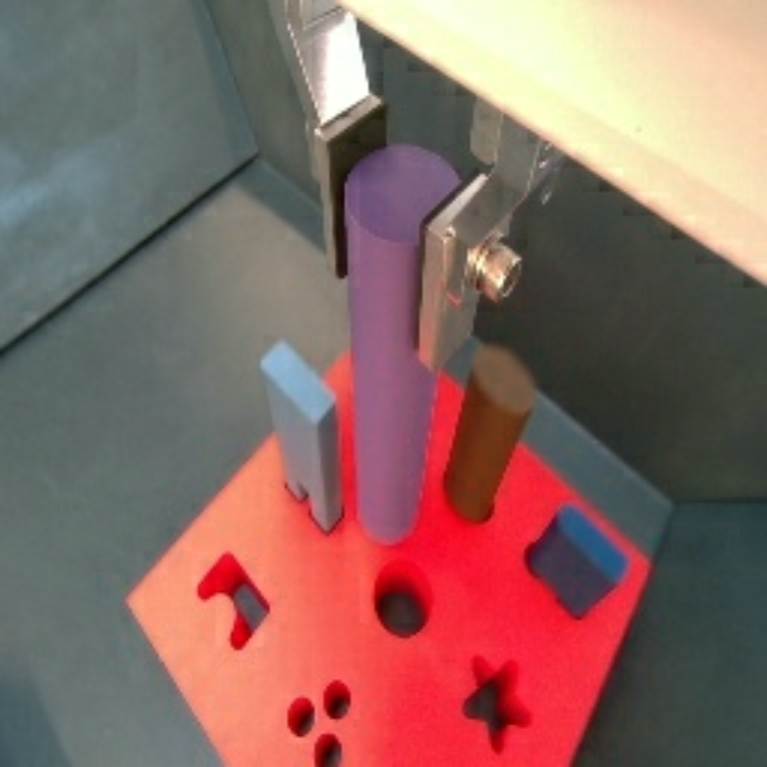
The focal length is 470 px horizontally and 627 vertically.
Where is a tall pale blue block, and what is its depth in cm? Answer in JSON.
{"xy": [301, 405], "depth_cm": 22.0}
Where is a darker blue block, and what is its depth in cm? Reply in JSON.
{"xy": [573, 558], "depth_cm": 25.3}
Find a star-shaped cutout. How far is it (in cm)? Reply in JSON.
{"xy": [492, 702], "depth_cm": 29.4}
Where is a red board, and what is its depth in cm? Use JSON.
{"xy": [280, 699], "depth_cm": 25.6}
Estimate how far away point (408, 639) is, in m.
0.271
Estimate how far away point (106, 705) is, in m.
0.297
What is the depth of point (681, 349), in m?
0.302
